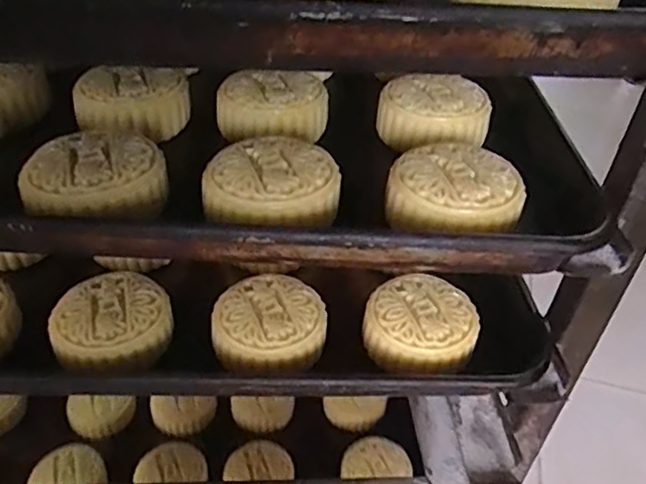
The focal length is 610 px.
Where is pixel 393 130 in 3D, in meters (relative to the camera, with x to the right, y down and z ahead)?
(0.042, -0.066, 0.368)

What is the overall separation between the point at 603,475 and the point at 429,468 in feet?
4.03

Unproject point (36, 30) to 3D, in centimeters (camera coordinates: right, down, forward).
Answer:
(-9.5, -7.0, 20.2)

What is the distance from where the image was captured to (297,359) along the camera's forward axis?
34.3 cm

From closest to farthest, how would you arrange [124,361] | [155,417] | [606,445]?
[124,361], [155,417], [606,445]

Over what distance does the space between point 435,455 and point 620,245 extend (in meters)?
0.30

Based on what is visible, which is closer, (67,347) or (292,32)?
(292,32)

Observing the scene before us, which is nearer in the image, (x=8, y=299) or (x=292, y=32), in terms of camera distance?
(x=292, y=32)

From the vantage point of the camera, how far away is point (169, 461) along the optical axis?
58.0cm

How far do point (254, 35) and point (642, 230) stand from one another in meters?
0.23

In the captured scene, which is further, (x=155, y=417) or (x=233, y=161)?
(x=155, y=417)

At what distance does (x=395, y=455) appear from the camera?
1.979 feet

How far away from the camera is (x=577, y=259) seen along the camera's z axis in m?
0.30

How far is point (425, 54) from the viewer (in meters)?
0.22

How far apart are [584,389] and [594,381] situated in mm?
48

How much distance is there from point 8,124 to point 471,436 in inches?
14.60

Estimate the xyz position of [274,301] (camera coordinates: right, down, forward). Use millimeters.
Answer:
(-29, 35, 363)

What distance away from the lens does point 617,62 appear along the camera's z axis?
8.90 inches

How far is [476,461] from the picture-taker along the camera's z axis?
1.397 ft

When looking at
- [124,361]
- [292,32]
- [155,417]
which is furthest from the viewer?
[155,417]

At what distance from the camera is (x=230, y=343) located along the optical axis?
34.4 centimetres

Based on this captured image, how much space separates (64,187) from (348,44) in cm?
14.6

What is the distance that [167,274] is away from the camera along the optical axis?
1.403 feet
